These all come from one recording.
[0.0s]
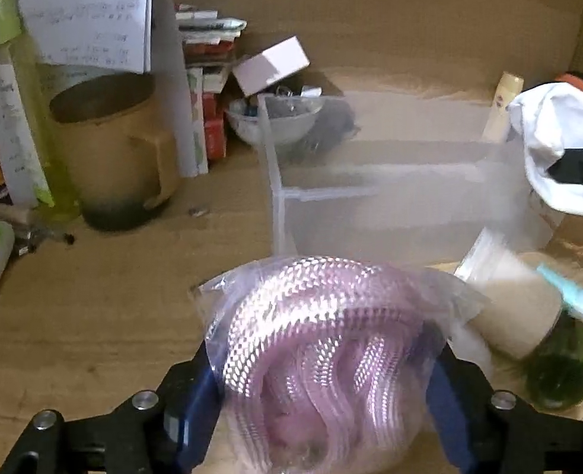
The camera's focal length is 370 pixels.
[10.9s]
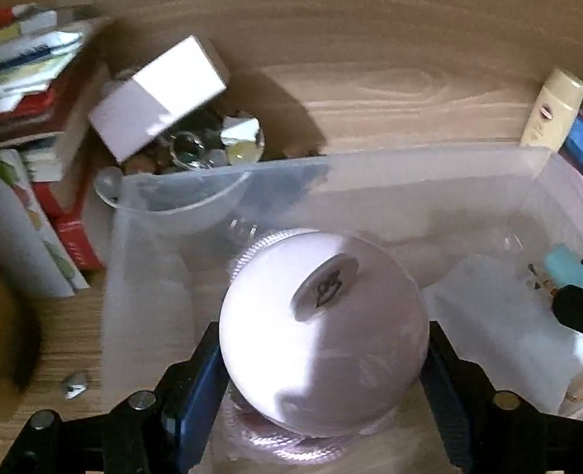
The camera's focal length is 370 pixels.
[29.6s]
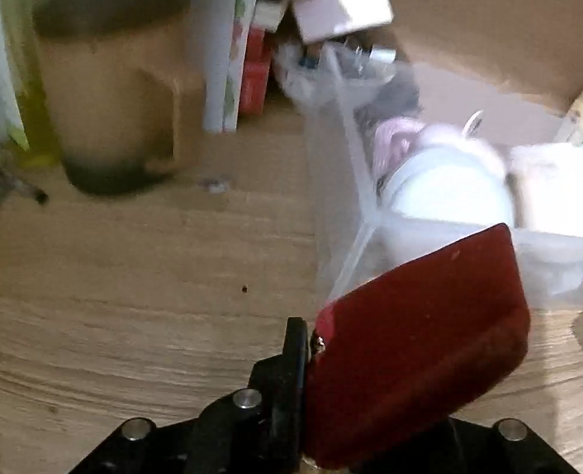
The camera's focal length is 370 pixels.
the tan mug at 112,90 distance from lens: 16.0 cm
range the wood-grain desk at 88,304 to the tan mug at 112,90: 10.8 cm
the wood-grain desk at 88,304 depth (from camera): 16.2 cm
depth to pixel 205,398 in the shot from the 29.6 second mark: 14.4 cm
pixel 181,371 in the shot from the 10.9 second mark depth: 9.0 cm
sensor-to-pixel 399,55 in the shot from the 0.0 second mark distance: 41.0 cm
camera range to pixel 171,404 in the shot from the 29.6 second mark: 14.0 cm
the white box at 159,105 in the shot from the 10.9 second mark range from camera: 16.9 cm
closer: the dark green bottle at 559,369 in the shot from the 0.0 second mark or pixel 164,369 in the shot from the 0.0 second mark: the dark green bottle at 559,369 in the shot from the 0.0 second mark
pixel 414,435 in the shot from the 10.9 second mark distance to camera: 15.4 cm
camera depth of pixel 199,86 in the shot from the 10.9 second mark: 16.8 cm
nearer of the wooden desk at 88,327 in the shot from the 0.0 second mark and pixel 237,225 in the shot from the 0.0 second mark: the wooden desk at 88,327 in the shot from the 0.0 second mark
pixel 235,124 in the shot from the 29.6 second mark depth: 27.5 cm
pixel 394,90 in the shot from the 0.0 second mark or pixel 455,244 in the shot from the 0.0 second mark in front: pixel 455,244 in the shot from the 0.0 second mark
